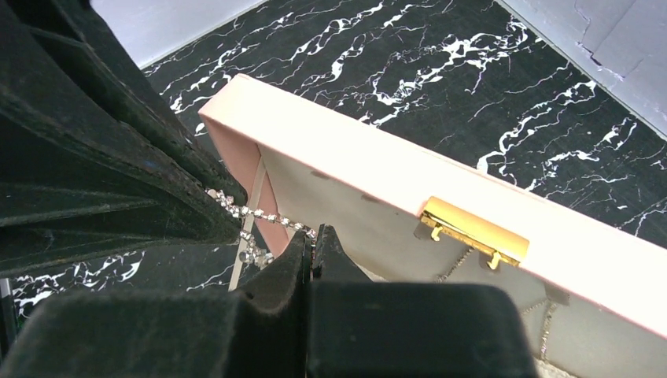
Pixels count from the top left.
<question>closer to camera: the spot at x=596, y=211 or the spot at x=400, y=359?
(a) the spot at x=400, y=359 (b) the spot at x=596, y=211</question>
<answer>a</answer>
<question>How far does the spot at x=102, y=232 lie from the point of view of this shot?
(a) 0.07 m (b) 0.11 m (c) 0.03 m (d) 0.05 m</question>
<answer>b</answer>
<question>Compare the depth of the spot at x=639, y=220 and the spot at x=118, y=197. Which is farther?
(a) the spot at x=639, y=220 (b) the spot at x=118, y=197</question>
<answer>a</answer>
